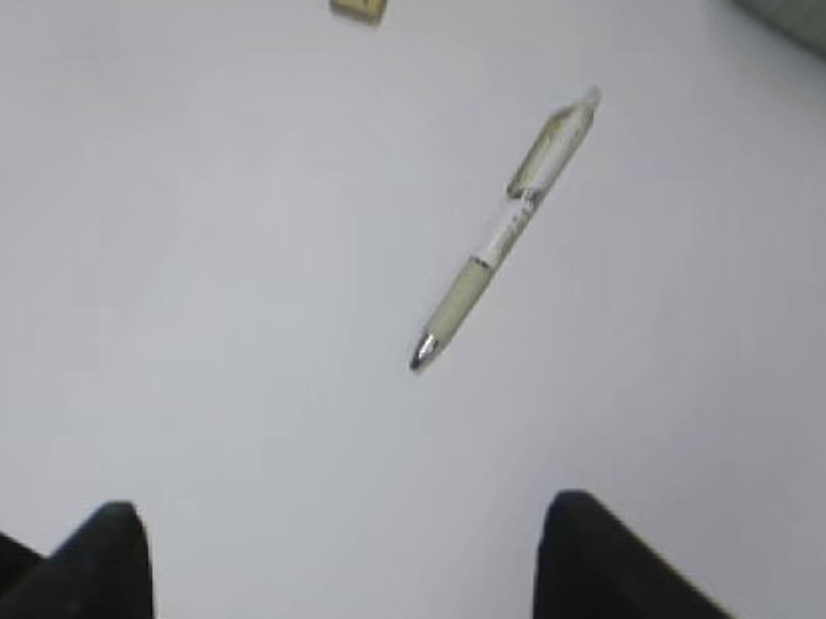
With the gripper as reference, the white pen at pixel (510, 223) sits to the right.
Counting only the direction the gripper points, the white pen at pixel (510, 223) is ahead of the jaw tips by twenty-nine centimetres.
